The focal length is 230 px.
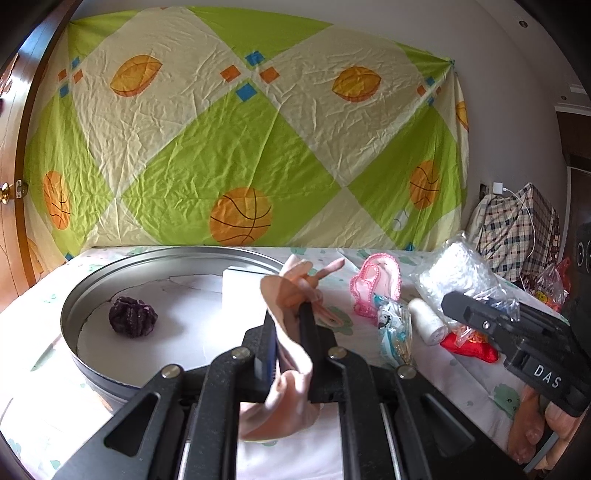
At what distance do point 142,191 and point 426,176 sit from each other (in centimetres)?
79.0

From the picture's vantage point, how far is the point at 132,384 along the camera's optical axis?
0.456ft

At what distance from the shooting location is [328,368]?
75mm

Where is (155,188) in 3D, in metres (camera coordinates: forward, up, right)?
(0.436, 0.145, -0.304)

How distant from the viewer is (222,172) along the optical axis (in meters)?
0.460

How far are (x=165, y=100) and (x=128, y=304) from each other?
44.7cm

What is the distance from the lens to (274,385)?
2.64 inches

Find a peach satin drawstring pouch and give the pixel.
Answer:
(292, 369)

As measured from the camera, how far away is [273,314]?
0.306 ft

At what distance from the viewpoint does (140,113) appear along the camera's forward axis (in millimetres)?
362

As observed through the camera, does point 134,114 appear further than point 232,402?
Yes

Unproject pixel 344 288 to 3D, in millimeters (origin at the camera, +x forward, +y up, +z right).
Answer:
(384, -62, 97)

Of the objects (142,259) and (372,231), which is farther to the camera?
(372,231)

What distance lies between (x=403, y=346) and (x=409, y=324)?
0.038m

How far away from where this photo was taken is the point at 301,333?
93mm

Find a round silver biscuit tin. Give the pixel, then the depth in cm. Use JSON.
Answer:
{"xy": [111, 273], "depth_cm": 23.9}

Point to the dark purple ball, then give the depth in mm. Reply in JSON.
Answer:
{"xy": [132, 316], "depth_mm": 193}

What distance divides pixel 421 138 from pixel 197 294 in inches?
28.07

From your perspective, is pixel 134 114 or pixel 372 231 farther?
pixel 372 231

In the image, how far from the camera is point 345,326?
0.905 feet
